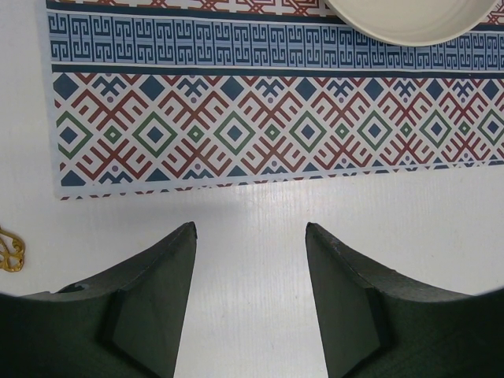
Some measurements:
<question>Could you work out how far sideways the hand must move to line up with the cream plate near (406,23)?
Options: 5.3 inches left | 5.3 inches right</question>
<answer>5.3 inches right</answer>
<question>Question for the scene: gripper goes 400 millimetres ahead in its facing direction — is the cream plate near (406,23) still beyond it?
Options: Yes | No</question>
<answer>No</answer>
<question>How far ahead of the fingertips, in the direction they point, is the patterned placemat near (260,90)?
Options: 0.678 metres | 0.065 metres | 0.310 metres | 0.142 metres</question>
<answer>0.142 metres</answer>
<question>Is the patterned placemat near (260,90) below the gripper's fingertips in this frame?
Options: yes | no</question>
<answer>no</answer>
